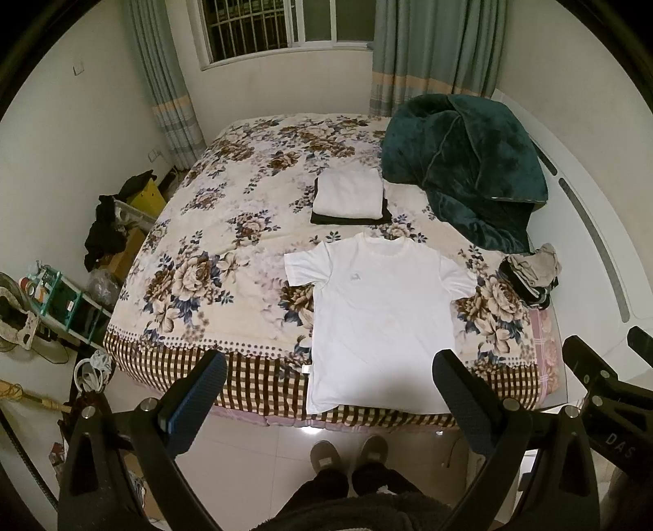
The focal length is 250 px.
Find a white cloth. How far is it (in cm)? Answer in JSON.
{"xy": [350, 190], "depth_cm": 90.8}
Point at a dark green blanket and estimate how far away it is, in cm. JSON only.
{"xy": [465, 150], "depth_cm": 92.5}
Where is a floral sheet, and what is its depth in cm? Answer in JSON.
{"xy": [207, 282], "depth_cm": 80.9}
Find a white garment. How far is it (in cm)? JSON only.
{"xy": [382, 295], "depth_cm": 77.8}
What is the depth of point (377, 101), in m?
1.46
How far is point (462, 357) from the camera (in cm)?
66.6
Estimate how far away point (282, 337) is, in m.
0.71
